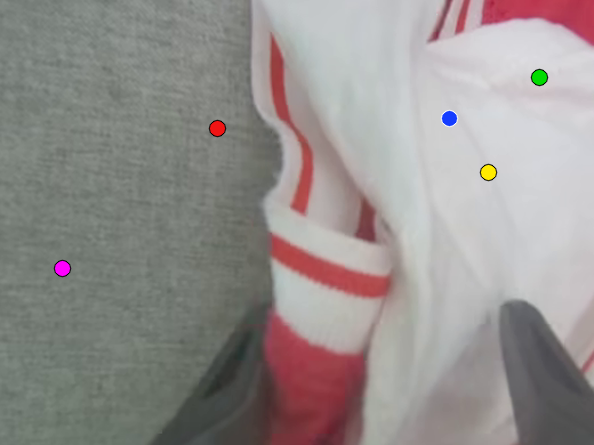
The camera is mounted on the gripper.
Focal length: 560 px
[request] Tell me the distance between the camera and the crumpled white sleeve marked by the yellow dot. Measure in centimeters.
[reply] Roughly 12 cm from the viewpoint.
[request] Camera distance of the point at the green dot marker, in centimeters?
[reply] About 14 cm.
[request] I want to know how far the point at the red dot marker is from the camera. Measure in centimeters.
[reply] Its depth is about 15 cm.
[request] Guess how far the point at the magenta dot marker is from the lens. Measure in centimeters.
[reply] That's 14 cm.
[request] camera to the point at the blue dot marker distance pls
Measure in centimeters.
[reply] Looks like 11 cm.
